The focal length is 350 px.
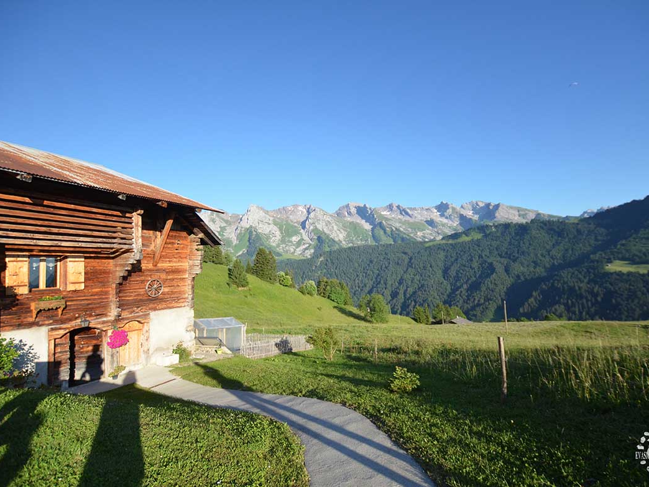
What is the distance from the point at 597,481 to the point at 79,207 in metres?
16.6

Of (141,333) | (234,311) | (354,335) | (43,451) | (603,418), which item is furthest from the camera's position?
(234,311)

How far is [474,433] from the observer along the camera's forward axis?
25.9 feet

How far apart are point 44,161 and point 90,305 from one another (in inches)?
247

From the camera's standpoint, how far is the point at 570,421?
7.89 metres

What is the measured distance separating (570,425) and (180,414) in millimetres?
9400

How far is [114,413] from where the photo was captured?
340 inches

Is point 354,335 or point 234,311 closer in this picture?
point 354,335

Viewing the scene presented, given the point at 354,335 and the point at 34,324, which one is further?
the point at 354,335

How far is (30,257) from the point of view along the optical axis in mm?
13666

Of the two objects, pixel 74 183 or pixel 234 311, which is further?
pixel 234 311

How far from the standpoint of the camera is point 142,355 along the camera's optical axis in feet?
60.3

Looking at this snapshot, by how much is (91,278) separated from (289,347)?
51.2 ft

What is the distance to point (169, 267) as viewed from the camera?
64.2ft

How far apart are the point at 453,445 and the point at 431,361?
11494mm

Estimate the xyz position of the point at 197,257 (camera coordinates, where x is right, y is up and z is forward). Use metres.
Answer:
(-7.62, -0.88, 21.15)

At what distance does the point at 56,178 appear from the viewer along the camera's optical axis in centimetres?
1114

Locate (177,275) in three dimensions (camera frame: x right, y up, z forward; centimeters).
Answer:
(-840, -187, 2007)

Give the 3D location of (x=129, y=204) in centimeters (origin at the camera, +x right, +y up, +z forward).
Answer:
(-837, 165, 1514)

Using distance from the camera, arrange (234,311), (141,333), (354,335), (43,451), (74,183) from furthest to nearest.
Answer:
1. (234,311)
2. (354,335)
3. (141,333)
4. (74,183)
5. (43,451)

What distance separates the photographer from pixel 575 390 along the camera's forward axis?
961 cm

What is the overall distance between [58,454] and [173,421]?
242cm

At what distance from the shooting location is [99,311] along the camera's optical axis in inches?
628
